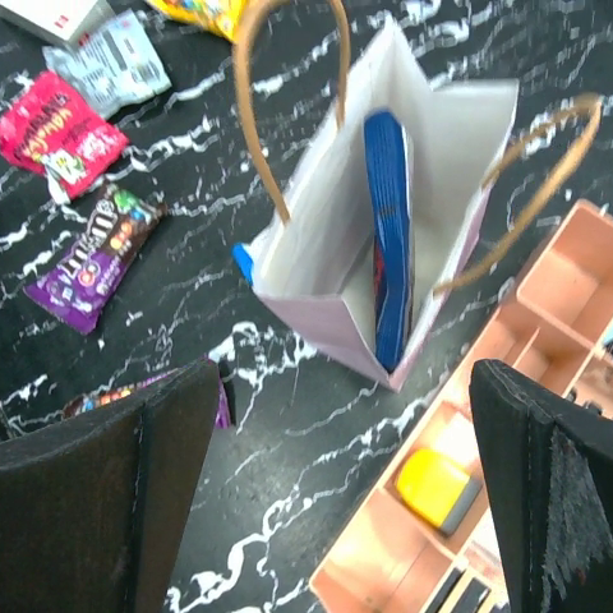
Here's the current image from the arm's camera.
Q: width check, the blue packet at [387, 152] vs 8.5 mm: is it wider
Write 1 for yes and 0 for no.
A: 1
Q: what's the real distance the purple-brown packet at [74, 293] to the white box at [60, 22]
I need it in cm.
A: 24.7
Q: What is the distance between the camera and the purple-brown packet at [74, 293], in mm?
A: 411
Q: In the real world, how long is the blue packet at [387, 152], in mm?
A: 132
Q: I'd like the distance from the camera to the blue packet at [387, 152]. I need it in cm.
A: 26.1
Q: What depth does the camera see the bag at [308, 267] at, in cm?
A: 29.1
